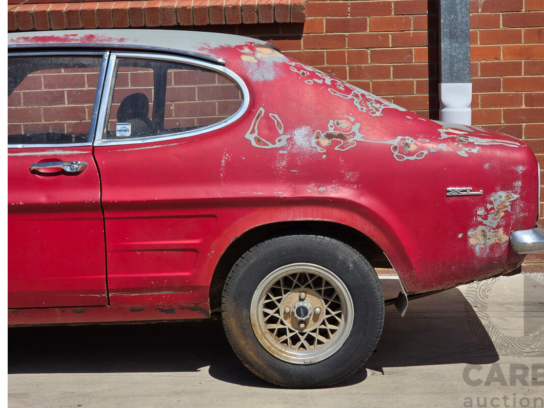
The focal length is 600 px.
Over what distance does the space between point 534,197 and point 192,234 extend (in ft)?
5.88

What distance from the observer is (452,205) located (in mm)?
3058

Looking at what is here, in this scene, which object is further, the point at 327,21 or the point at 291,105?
the point at 327,21

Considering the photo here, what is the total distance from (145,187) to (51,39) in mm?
985

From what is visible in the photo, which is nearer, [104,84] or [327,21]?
[104,84]

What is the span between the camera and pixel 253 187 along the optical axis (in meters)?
3.05

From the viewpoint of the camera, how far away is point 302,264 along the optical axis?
3066 mm

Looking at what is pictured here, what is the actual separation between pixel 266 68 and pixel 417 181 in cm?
99

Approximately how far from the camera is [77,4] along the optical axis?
5.46 meters

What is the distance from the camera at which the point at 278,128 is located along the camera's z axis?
3093 mm

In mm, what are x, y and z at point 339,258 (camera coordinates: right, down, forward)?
(342, 278, 3055)

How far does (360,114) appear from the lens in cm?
315

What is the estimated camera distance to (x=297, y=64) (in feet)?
10.8

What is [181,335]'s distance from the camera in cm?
412

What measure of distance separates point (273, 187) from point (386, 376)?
1.26 meters

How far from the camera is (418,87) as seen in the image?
5.35 metres

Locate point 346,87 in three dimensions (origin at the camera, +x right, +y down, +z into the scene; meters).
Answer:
(0.41, -0.64, 3.30)

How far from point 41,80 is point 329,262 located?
1815mm

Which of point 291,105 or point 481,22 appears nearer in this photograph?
point 291,105

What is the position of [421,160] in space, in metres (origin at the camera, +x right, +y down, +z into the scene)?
(0.76, -0.22, 3.06)

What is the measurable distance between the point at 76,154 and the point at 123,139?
0.24m
